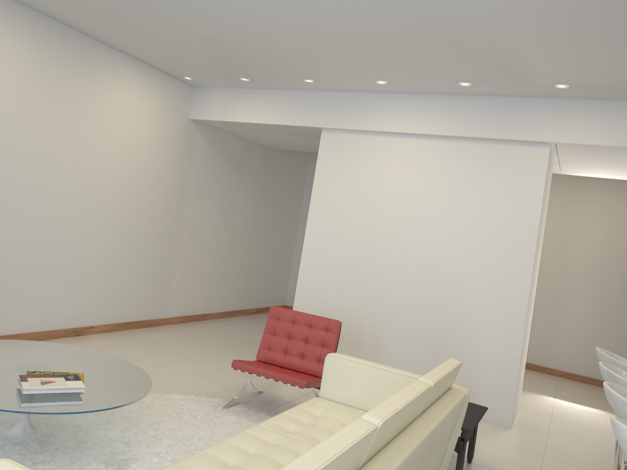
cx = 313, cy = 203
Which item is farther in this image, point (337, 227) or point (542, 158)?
point (337, 227)

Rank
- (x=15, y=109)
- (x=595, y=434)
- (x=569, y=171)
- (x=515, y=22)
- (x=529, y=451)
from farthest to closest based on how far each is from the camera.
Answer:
1. (x=569, y=171)
2. (x=595, y=434)
3. (x=15, y=109)
4. (x=529, y=451)
5. (x=515, y=22)

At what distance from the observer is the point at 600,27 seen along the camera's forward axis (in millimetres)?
3597

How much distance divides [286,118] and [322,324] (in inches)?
108

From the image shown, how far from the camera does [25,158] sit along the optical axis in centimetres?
518

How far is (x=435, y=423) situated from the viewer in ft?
8.61

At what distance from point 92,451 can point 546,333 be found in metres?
6.91

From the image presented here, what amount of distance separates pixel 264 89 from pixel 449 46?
9.55 feet

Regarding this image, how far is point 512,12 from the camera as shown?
3584 millimetres

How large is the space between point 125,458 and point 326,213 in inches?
138

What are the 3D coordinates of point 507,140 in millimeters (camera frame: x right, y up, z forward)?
(1943, 626, 5417)

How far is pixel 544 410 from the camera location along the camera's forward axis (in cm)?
603

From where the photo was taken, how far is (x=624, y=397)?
295 cm

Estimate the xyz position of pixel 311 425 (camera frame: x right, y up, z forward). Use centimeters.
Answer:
(-1, -130, 317)

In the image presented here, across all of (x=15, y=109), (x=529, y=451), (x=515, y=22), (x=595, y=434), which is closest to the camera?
(x=515, y=22)

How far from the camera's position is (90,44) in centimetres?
567

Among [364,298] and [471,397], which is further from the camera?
[364,298]

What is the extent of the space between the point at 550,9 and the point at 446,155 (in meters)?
2.37

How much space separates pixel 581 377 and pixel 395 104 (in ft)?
16.8

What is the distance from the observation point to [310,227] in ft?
20.7

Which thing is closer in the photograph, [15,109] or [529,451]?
[529,451]

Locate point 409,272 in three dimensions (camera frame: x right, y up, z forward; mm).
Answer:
(1014, -737, 5736)

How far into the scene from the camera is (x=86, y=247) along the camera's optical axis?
234 inches
